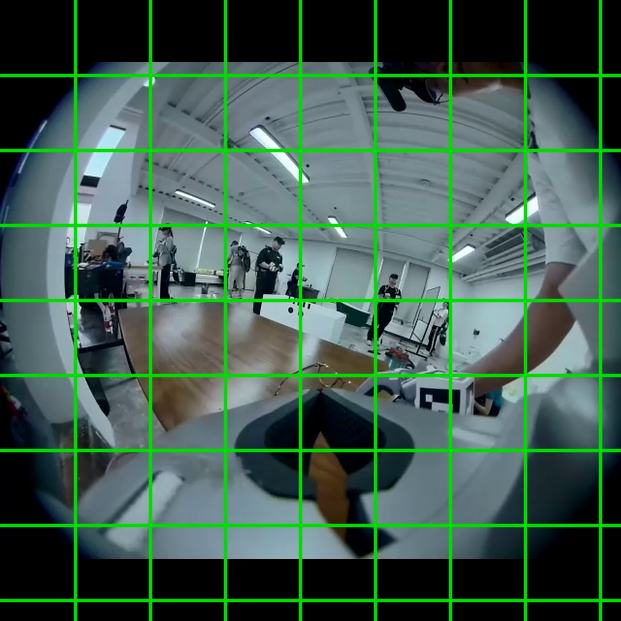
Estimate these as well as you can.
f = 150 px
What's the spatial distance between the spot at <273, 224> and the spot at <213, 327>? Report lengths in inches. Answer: Around 207.2 in.
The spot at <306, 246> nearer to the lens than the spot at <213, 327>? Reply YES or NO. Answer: NO.
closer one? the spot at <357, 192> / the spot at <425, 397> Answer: The spot at <425, 397>.
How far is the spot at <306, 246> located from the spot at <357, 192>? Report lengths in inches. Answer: Around 116.0 in.
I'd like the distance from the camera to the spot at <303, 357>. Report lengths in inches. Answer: Around 18.4 in.
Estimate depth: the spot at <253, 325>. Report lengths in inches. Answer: Around 24.1 in.
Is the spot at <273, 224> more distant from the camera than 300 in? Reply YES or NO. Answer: NO.
